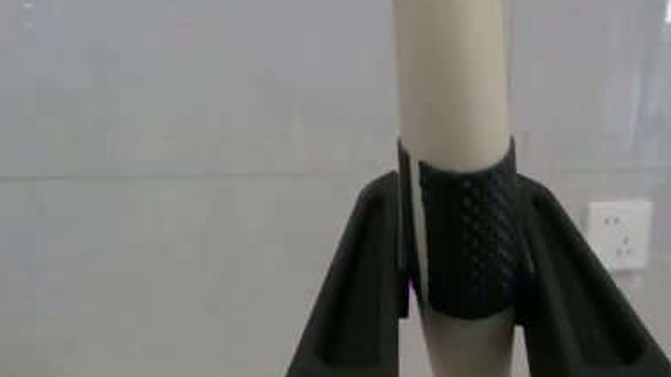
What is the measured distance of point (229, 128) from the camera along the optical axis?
0.617m

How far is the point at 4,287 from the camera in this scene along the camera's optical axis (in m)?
0.621

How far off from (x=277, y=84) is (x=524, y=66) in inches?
10.05

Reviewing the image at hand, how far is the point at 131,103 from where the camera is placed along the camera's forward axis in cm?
60.2

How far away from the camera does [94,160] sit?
0.610m

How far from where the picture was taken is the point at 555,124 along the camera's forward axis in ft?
2.073

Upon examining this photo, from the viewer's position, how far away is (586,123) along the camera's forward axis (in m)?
0.636

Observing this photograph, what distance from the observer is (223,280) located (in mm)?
643

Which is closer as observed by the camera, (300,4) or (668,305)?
(300,4)

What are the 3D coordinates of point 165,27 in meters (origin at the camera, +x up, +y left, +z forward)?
(0.146, 0.152, 0.578)

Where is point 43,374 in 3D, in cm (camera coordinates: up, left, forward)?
(-19.3, 29.6, 63.7)

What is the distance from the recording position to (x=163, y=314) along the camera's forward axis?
641mm

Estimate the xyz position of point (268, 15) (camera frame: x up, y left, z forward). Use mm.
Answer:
(162, 60, 581)

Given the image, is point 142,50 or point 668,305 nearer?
point 142,50

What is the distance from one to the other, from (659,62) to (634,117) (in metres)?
0.064

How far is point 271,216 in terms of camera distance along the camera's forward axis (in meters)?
0.638

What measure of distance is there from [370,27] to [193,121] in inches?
7.79

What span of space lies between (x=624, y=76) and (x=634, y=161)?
0.105 metres

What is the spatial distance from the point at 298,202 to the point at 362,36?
0.602 ft

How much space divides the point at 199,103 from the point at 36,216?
0.191 m
